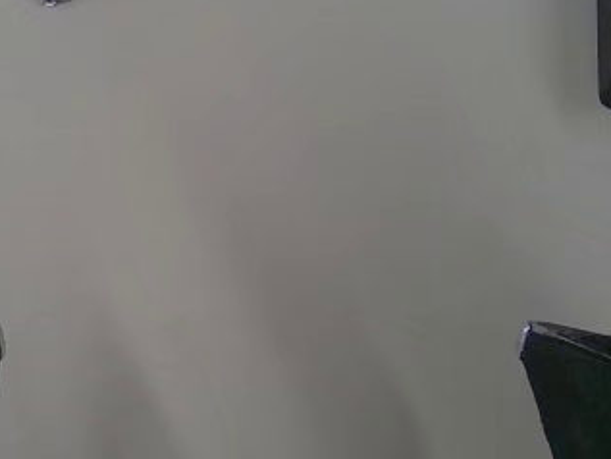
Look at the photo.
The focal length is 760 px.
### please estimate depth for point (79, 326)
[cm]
14.1

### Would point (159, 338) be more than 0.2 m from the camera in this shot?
no

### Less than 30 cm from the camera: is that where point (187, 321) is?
yes

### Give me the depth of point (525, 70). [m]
0.158

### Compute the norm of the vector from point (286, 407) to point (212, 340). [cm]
1.8

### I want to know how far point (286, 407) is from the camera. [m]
0.136

